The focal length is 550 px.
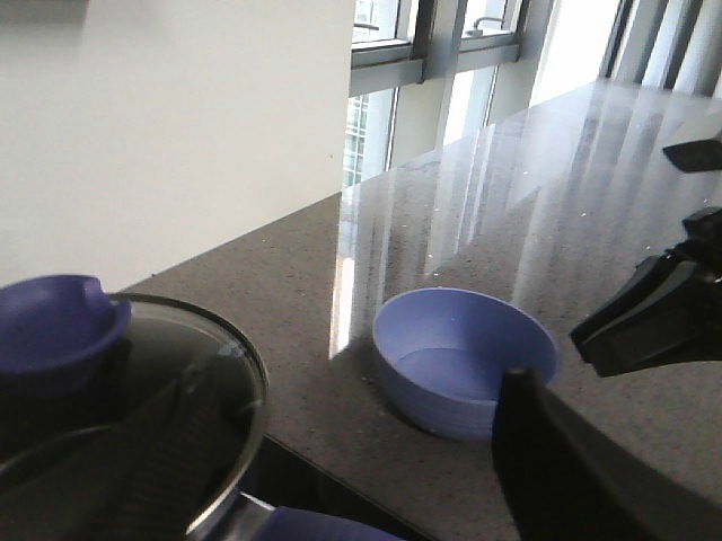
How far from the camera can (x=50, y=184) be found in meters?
0.477

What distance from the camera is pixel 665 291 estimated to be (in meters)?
0.311

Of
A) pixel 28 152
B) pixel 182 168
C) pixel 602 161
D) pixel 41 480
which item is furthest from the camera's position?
pixel 602 161

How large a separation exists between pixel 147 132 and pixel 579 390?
1.543 ft

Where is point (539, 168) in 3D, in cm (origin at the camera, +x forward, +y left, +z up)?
(105.7, -33.7, 15.1)

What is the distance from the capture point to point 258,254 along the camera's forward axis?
66.5 cm

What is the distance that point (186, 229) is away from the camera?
2.063ft

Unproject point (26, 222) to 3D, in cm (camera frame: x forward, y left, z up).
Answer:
(47.1, 28.1, 2.1)

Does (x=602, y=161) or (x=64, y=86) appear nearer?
(x=64, y=86)

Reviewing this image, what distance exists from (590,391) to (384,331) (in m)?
0.199

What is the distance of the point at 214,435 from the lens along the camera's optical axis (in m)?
0.105

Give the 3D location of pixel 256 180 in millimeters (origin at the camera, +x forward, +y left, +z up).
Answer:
(699, 132, 85)

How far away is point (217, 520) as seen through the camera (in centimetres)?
20.8

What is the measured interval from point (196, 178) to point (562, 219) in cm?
54.0

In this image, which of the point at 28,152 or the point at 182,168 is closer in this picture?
the point at 28,152

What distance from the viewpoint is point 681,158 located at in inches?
13.49

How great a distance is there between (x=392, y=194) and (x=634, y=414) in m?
0.487

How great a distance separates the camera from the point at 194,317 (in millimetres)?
309

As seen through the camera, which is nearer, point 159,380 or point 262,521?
point 262,521

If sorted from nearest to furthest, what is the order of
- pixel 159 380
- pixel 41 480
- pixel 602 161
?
1. pixel 41 480
2. pixel 159 380
3. pixel 602 161

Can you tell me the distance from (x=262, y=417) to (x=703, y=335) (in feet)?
0.758

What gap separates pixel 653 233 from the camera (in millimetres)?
831

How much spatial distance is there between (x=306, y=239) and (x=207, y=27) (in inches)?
10.65
